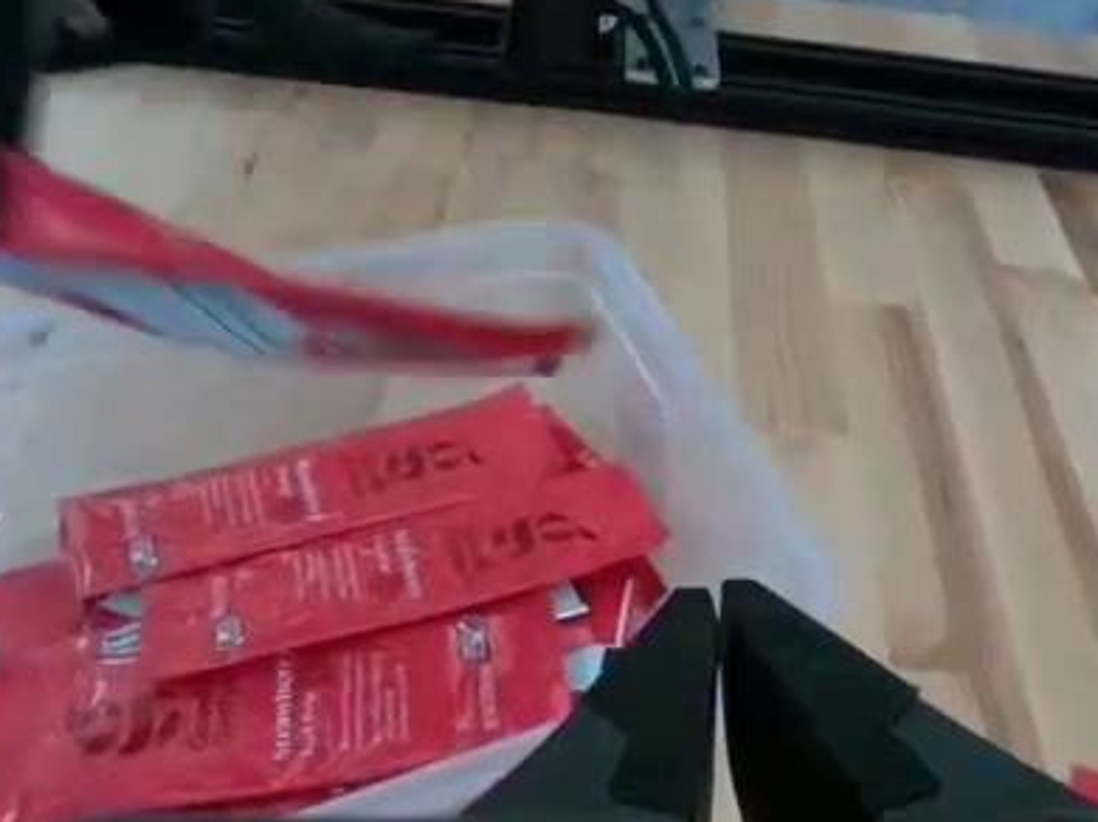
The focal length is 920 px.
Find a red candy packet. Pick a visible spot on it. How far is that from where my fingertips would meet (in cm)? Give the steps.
Where the fingertips would meet: at (722, 638), depth ≈ 10.9 cm
Red candy packet: at (175, 525), depth ≈ 27.5 cm
Ahead = object depth - fingertip depth = 27.5 - 10.9 = 16.6 cm
Right of the fingertips ≈ -14.9 cm
Down from the fingertips ≈ -0.6 cm
Total distance = √(ahead² + right² + down²) = √(16.6² + (-14.9)² + (-0.6)²) = 22.3 cm
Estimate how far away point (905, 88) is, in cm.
53.7
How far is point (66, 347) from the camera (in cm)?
34.6
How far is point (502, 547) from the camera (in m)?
0.28
